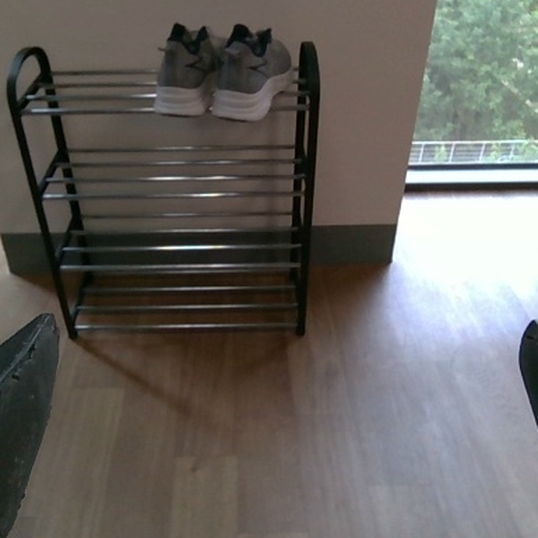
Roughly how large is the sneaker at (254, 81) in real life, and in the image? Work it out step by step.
Physical span ≈ 14.4 cm
Edge pixels: (246, 121), (265, 29)
Span in pixels = √((265 − 246)² + (121 − 29)²) = 94 px
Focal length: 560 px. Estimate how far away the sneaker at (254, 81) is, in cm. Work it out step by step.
Distance = focal length × physical span / span in pixels = 560 × 14.4 / 94 = 85.8 cm
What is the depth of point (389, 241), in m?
1.273
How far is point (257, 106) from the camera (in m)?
0.873
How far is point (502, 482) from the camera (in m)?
0.860
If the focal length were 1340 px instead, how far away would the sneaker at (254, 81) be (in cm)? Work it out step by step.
Distance = focal length × physical span / span in pixels = 1340 × 14.4 / 94 = 205.3 cm
